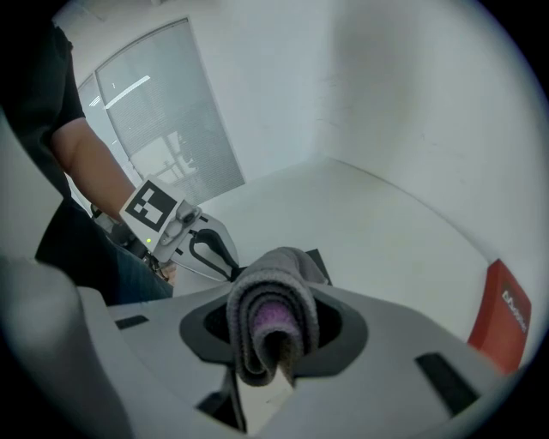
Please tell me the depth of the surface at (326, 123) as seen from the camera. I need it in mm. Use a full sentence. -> Relative to the camera, the surface at (326, 123) sits at a depth of 393 millimetres.
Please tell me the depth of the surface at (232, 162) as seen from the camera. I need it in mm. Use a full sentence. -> Relative to the camera, the surface at (232, 162) sits at a depth of 1332 millimetres.
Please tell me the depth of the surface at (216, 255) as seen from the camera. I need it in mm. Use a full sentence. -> Relative to the camera, the surface at (216, 255) sits at a depth of 255 millimetres.
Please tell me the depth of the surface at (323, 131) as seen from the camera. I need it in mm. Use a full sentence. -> Relative to the camera, the surface at (323, 131) sits at a depth of 428 millimetres.
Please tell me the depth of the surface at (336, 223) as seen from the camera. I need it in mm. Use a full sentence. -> Relative to the camera, the surface at (336, 223) sits at a depth of 246 millimetres.
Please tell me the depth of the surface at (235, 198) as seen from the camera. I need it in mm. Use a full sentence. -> Relative to the camera, the surface at (235, 198) sits at a depth of 415 millimetres.
